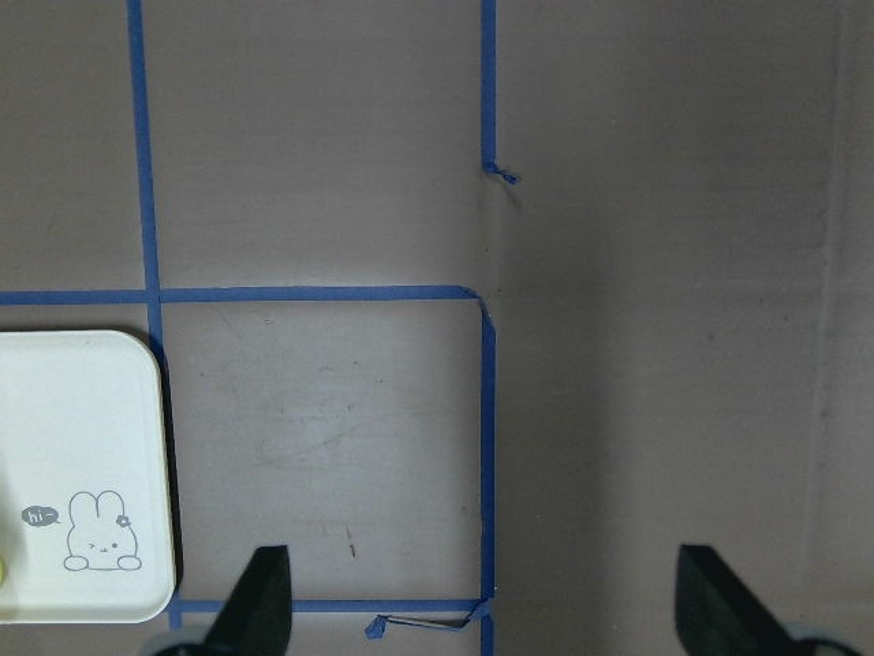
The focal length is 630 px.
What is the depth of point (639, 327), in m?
0.455
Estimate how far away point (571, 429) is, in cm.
46.5
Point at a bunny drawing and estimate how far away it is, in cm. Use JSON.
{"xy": [101, 540], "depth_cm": 47.8}
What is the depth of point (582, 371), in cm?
45.9
